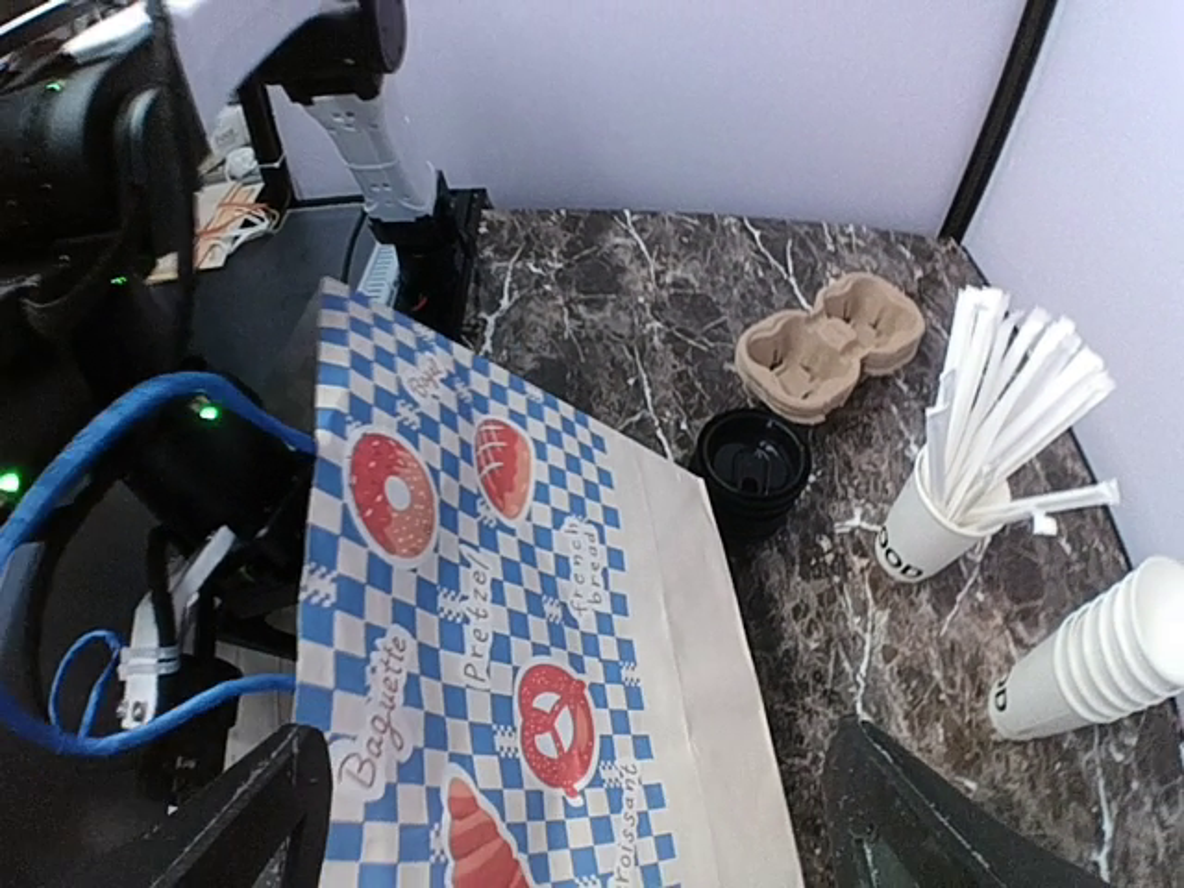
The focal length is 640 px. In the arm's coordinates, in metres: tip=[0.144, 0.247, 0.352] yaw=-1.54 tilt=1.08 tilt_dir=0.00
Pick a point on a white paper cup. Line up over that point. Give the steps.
White paper cup: pixel (918, 541)
Where the gripper would land: (557, 830)
Error right in the picture ≈ 0.276 m
Error up in the picture ≈ 0.186 m
Picture right, in the arm's axes = (cos(yaw), sin(yaw)) = (cos(-1.54), sin(-1.54)) = (0.031, -1.000)
Picture up, in the arm's axes = (-sin(yaw), cos(yaw)) = (1.000, 0.031)
Move = error right × picture right + error up × picture up = 0.276 × (0.031, -1.000) + 0.186 × (1.000, 0.031) = (0.195, -0.270) m
Target = tip + move = (0.144, 0.247) + (0.195, -0.270) = (0.339, -0.023) m
Distance to move = √(0.195² + (-0.270)²) = 0.333 m
Lined up before moving (within 0.02 m)? 0.333 ≥ 0.02, so no
